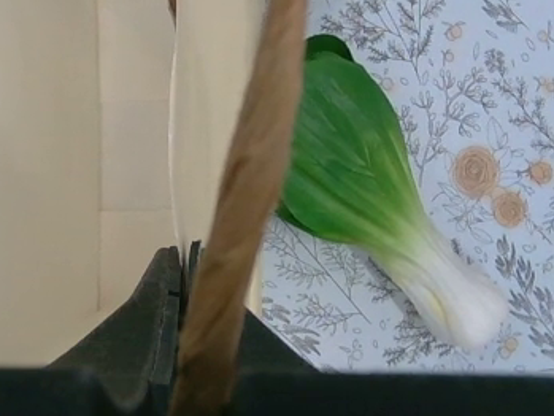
* **the surface at 489,238 depth (from camera):** 0.50m
* **the bok choy seen at 369,175 camera distance:** 0.41m
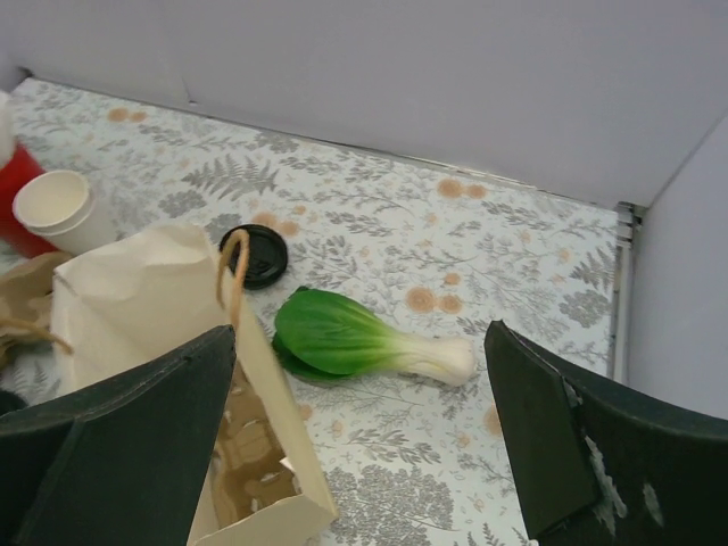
* **the bag seen at 148,296 depth (from camera):** 0.37m
* **the bok choy seen at 364,341 camera distance:** 0.51m
